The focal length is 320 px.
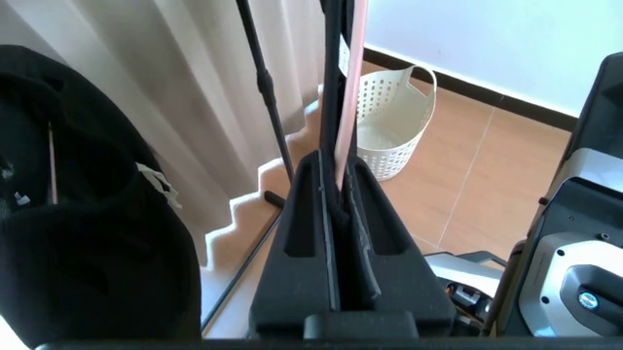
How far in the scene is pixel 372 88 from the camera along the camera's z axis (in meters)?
1.366

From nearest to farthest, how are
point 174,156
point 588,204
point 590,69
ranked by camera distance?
1. point 588,204
2. point 174,156
3. point 590,69

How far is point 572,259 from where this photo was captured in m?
0.351

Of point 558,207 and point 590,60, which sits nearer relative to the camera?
point 558,207

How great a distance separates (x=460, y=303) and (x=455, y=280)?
0.126 m

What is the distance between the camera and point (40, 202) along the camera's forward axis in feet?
1.216

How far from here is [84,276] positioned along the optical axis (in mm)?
333

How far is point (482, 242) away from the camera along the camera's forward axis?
4.104 ft

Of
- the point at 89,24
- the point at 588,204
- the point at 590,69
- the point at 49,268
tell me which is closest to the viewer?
the point at 49,268

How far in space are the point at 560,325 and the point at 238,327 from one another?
1099mm

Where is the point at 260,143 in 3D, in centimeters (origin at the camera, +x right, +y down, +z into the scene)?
(-19.6, -12.6, 129.6)

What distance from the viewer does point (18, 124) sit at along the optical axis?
37.1 centimetres

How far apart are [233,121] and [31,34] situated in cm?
59.9

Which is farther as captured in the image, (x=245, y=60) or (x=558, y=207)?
(x=245, y=60)

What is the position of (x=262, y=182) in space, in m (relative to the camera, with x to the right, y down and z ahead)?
(-0.214, 0.037, 1.474)

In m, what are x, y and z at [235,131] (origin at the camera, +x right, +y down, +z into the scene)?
(-0.257, -0.150, 1.112)

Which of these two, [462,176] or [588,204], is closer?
[588,204]

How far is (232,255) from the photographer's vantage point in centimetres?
132.8

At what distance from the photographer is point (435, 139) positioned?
150.0 cm

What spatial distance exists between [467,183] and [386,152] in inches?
19.62

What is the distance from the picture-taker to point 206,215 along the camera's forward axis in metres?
1.242

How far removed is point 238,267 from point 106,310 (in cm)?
98.6

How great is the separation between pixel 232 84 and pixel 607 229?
912 millimetres
